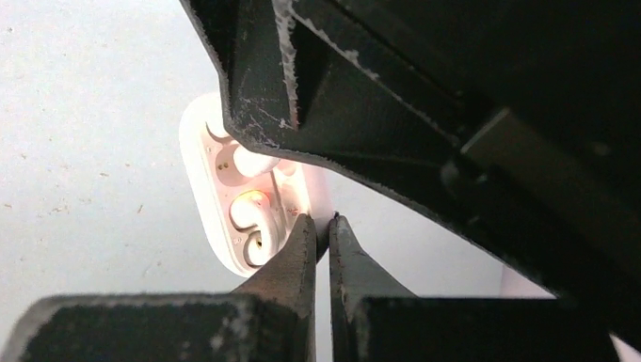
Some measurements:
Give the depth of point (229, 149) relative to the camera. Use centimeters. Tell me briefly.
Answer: Close to 13.8 centimetres.
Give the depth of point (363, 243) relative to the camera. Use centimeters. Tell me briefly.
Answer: Close to 43.9 centimetres.
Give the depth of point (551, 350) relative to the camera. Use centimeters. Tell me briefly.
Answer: Close to 3.2 centimetres.
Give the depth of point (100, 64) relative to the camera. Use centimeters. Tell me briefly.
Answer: Close to 29.0 centimetres.
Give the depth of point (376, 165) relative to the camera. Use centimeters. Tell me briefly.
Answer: Close to 8.1 centimetres.
